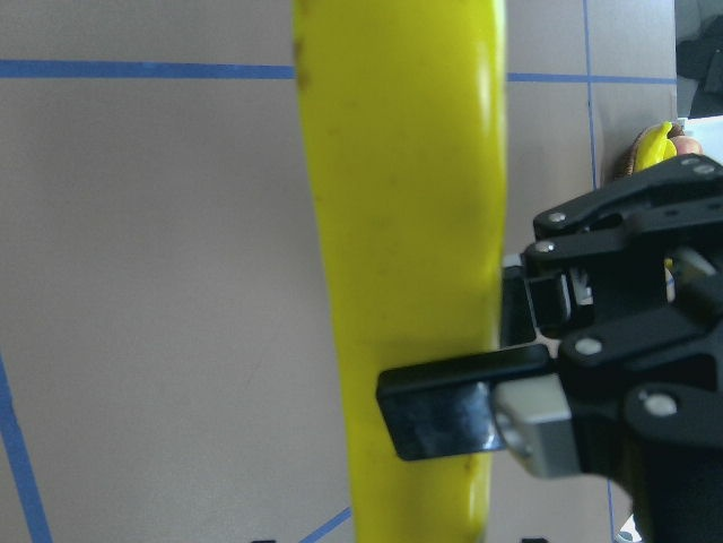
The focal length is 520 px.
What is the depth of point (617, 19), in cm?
83.8
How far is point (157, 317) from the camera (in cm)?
36.2
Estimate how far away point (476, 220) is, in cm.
11.6
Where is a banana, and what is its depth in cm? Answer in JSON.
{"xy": [400, 78], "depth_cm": 10.4}
